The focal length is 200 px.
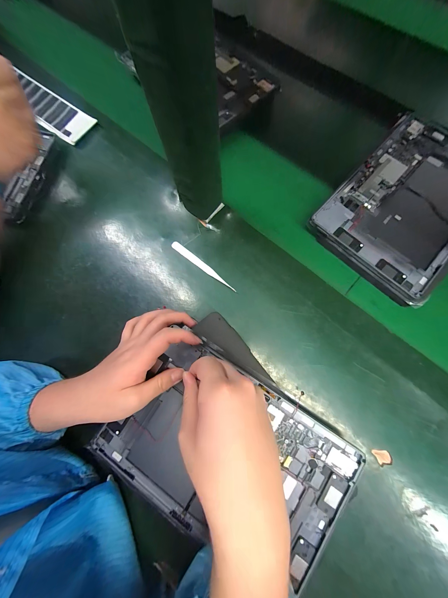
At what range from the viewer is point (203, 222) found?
0.296 m

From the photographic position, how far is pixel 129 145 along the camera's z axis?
0.341 metres

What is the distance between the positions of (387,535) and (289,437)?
0.448ft

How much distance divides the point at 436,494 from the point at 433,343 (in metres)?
0.162

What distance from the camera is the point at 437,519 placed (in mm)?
208

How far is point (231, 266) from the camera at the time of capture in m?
0.280

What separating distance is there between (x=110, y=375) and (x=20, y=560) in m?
0.130

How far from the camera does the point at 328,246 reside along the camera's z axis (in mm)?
268

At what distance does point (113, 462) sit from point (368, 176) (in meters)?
0.483

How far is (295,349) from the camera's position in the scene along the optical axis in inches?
9.96

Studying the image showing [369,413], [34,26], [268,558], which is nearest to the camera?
[268,558]

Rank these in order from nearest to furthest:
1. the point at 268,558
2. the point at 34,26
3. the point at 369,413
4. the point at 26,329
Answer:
the point at 268,558, the point at 369,413, the point at 26,329, the point at 34,26

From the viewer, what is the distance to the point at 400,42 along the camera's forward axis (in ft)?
1.409

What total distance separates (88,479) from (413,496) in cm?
35.6

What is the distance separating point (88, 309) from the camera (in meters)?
0.290

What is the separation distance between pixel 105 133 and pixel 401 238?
0.501m

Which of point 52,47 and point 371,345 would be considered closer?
point 371,345

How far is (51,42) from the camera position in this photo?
59.0cm

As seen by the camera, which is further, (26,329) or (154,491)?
(26,329)

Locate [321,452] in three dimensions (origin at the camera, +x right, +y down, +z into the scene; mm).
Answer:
(104, 162, 212)

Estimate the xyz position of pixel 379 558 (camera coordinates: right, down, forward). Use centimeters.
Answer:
(16.1, 26.8, 20.7)

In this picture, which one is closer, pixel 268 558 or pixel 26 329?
pixel 268 558

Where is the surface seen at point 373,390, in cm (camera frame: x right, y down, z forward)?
(17.6, 10.8, 23.6)
